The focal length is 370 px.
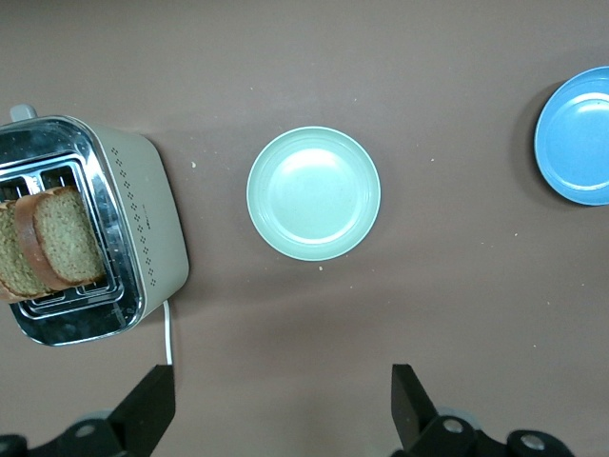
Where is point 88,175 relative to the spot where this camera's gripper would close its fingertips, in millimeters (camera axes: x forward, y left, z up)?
(223, 221, 122)

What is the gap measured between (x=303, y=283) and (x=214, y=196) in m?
0.194

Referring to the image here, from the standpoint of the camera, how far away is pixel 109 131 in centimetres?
43.0

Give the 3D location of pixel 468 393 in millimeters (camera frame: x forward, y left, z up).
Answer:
(614, -270, -270)

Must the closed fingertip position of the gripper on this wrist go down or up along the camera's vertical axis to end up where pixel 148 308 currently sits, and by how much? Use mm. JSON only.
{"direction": "down", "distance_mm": 27}

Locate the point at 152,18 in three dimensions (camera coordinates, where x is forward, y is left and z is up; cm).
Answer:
(53.3, 22.6, 31.2)

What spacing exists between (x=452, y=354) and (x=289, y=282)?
29.4 cm

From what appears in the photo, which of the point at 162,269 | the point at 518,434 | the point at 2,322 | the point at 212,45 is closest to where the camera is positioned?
the point at 518,434

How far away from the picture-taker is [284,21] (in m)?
0.533

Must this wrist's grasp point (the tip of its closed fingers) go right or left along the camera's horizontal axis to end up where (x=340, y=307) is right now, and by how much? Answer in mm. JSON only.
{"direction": "right", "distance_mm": 63}

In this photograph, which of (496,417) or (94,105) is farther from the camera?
(496,417)

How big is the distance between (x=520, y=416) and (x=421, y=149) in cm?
48.1

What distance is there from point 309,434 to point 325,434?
0.028 m

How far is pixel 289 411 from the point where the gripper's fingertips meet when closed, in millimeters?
516

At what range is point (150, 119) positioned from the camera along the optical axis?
55.3 cm

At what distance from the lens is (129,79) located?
21.46 inches

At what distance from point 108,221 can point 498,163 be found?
538mm

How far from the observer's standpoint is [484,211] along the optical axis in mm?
570

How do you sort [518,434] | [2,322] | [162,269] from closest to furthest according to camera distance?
[518,434], [162,269], [2,322]

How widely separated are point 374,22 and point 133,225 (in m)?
0.434

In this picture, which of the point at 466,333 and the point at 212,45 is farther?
the point at 466,333

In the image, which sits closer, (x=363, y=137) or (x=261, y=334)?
(x=363, y=137)

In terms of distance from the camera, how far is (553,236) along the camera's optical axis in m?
0.574

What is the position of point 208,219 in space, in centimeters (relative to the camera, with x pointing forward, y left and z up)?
(57.4, 15.4, 2.0)

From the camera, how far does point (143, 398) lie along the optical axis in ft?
0.403

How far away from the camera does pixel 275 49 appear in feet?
1.766

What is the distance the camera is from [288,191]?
561mm
